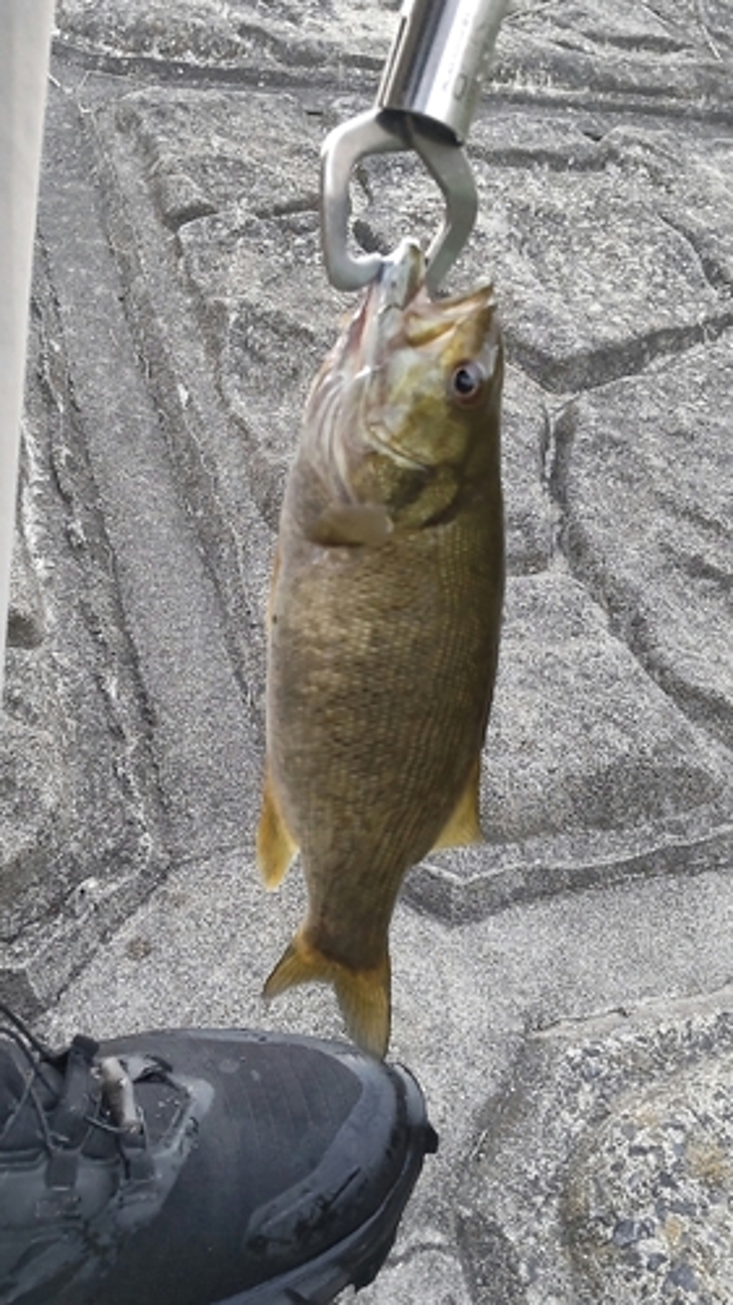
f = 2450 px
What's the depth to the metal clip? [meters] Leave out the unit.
0.748

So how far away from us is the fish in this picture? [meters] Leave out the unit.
0.809

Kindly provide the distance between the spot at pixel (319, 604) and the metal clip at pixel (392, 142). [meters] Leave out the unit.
0.156

